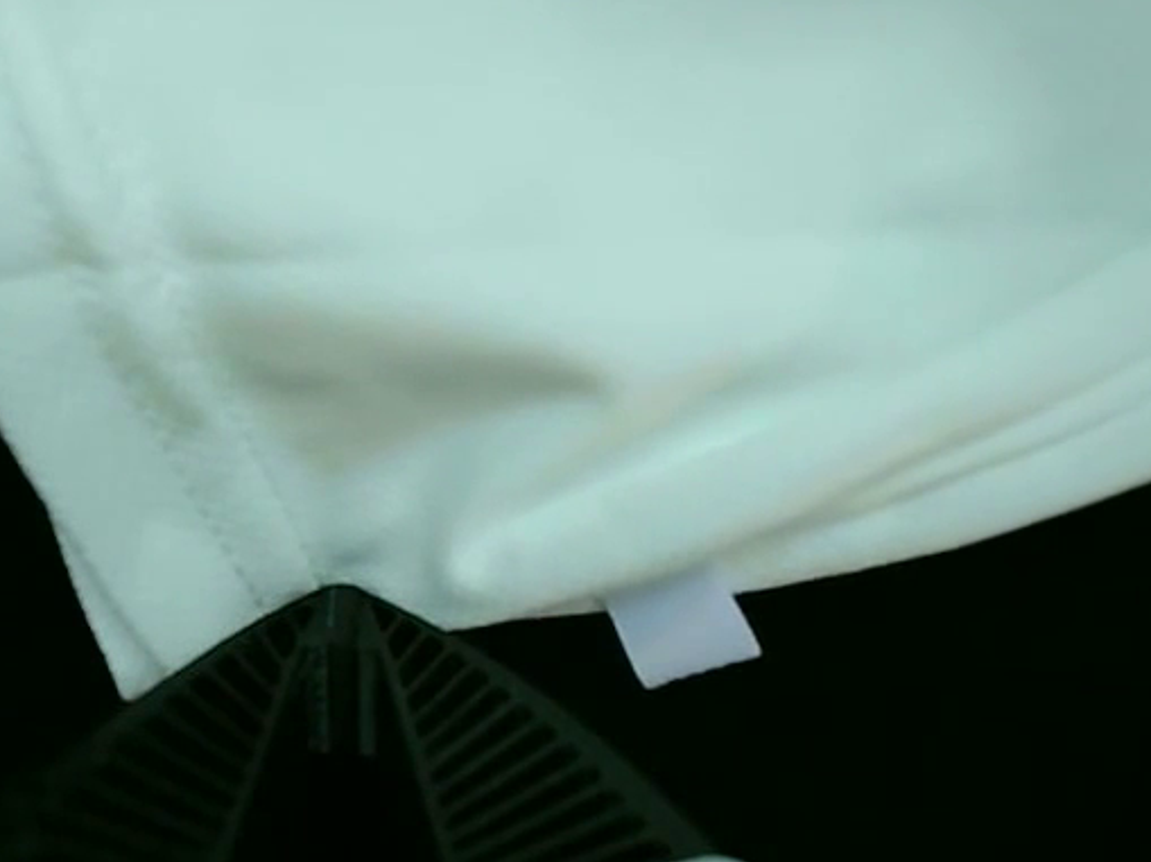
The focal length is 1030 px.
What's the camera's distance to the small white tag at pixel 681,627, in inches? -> ~5.7 inches
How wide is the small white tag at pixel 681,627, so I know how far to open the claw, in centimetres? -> ~1.7 centimetres
